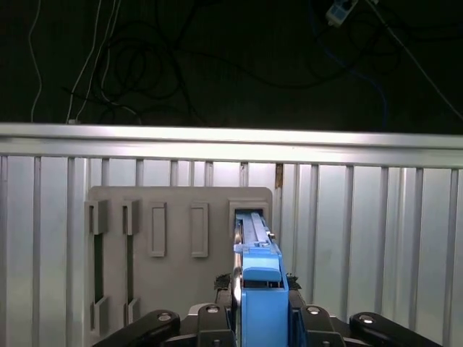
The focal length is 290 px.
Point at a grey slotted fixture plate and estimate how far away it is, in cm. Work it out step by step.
Position in the image: (160, 247)
Opposite edges: (178, 187), (178, 312)
Size in pixels = 312 − 187 = 125 px
True size ≈ 14.1 cm
Distance = focal length × true size / size in pixels = 290 × 14.1 / 125 = 32.7 cm
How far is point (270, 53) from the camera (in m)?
1.124
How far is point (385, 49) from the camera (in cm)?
111.6
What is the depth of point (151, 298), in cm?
32.0
